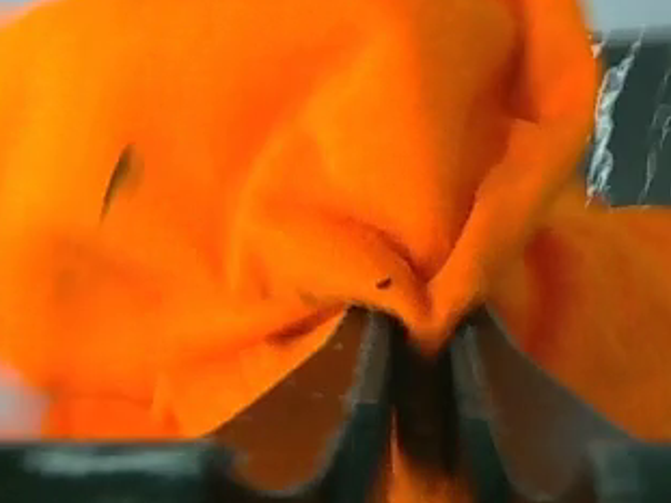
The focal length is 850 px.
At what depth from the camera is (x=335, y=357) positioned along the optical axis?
108 mm

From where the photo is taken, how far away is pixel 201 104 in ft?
0.468

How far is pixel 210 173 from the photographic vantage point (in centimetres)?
14.4

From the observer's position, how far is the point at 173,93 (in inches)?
5.68

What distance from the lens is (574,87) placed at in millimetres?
135

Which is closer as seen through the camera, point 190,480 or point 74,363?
point 190,480

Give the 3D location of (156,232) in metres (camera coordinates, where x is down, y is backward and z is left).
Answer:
(-0.004, -0.150, 0.030)

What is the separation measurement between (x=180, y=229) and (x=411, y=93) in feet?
0.157

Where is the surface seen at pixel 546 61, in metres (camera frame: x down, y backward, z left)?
(-0.032, -0.137, -0.035)

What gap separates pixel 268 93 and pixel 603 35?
74.8 cm

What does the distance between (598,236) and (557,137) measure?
0.083 feet

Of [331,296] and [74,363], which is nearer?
[331,296]

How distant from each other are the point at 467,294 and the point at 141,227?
2.39 inches

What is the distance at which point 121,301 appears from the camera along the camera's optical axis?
0.161 metres

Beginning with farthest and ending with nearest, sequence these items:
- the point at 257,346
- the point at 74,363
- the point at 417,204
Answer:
1. the point at 74,363
2. the point at 257,346
3. the point at 417,204

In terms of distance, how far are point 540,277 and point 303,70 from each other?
0.053 m

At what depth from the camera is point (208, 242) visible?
14.6cm

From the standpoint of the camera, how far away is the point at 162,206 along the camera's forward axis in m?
0.148

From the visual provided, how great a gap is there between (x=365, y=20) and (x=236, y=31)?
0.023 metres

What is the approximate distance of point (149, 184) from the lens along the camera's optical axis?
0.486 ft

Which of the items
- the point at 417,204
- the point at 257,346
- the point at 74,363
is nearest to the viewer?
the point at 417,204

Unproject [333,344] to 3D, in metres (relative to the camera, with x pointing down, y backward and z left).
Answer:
(0.012, -0.113, 0.000)

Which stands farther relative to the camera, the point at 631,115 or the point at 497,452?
the point at 631,115
